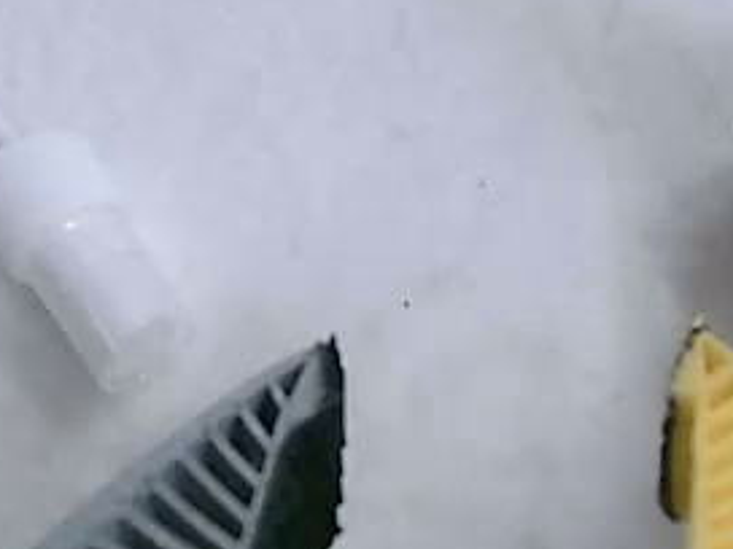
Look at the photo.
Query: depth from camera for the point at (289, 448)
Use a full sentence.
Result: In this image, the depth of the point at (289, 448) is roughly 0.116 m.
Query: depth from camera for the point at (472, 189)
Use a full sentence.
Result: In this image, the depth of the point at (472, 189) is roughly 0.211 m.
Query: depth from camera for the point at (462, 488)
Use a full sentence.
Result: In this image, the depth of the point at (462, 488) is roughly 0.194 m.
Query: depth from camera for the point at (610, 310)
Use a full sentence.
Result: In this image, the depth of the point at (610, 310) is roughly 0.204 m.
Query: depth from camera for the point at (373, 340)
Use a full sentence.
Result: In this image, the depth of the point at (373, 340) is roughly 0.202 m.
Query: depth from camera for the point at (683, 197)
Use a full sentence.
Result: In this image, the depth of the point at (683, 197) is roughly 0.211 m.
